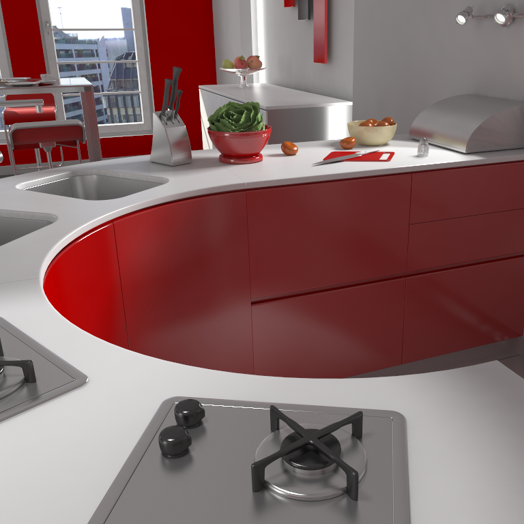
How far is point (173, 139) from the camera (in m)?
2.09
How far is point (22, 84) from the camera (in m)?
3.92
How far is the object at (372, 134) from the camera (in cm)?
248.9
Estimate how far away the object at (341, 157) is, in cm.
220.1
